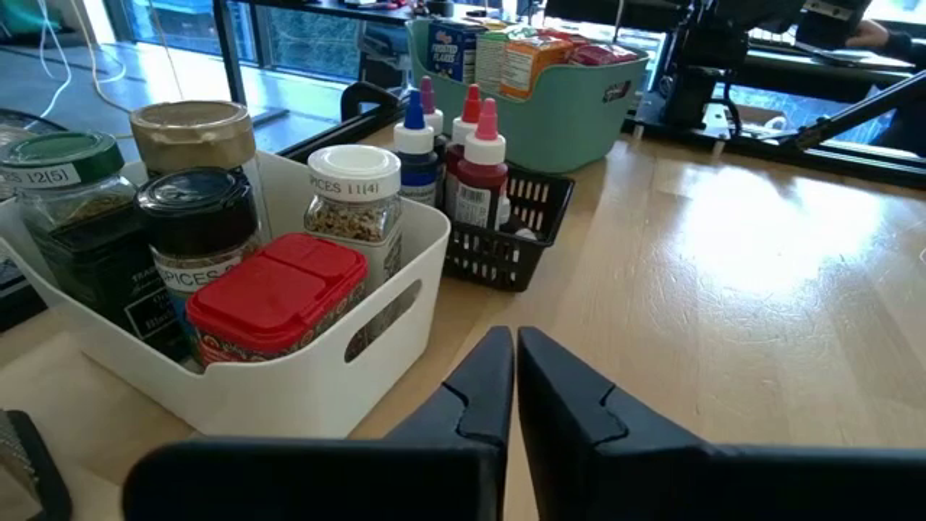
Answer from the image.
Between the white cap near (355, 175) and the black basket near (494, 258), the more distant from the lens is the black basket.
Relative to the camera, the white bin near (304, 395) sits at a depth of seven inches.
Going straight from the white bin near (304, 395) to the black basket near (494, 258) covers seven inches.
